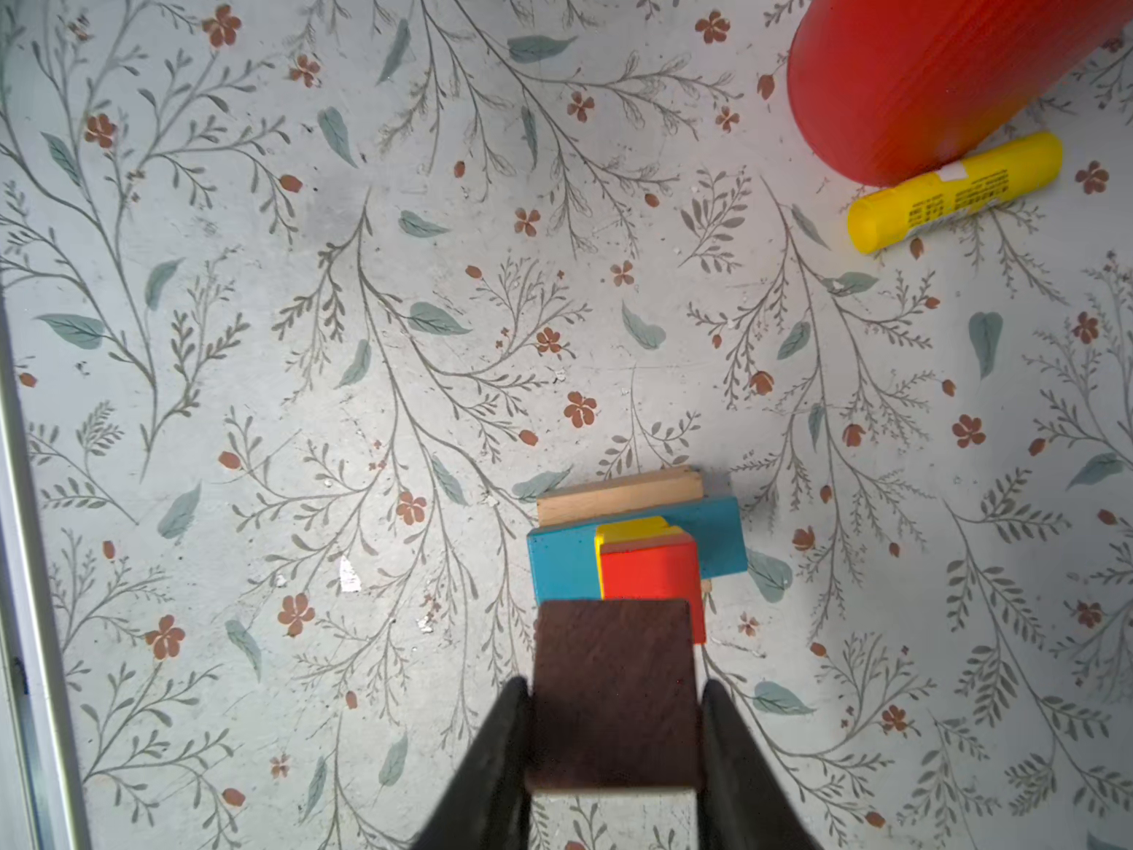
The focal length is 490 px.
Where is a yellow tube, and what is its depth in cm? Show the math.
Location: (1009, 171)
Endpoints: (946, 165), (964, 214)
Apparent size = √((964 − 946)² + (214 − 165)²) = 52 px
True size ≈ 2.4 cm
Distance from the camera = focal length × true size / apparent size = 490 × 2.4 / 52 = 22.6 cm
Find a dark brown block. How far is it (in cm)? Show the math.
Location: (615, 724)
Endpoints: (531, 696), (696, 693)
Apparent size = √((696 − 531)² + (696 − 693)²) = 165 px
True size ≈ 3.0 cm
Distance from the camera = focal length × true size / apparent size = 490 × 3.0 / 165 = 8.9 cm
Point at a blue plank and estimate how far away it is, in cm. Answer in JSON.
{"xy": [562, 548], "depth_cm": 20.3}
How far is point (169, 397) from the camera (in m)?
0.244
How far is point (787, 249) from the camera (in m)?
0.253
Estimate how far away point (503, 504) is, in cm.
24.7
